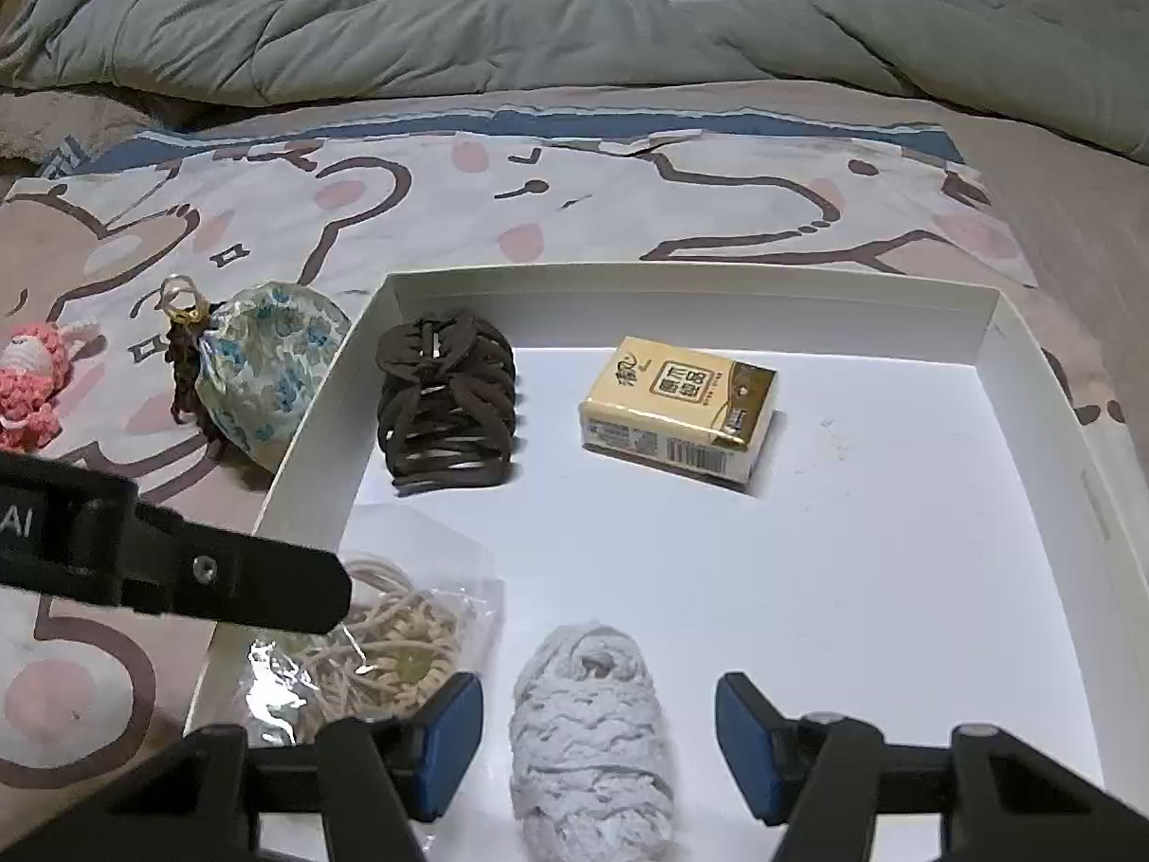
depth of the grey duvet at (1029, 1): 23.1 inches.
depth of the yellow box: 11.3 inches.
depth of the white tray: 10.6 inches.
required jaw opening for the yellow box: 3.0 inches.
line length the grey duvet at (1029, 1) to the white tray at (923, 562): 32.8 inches.
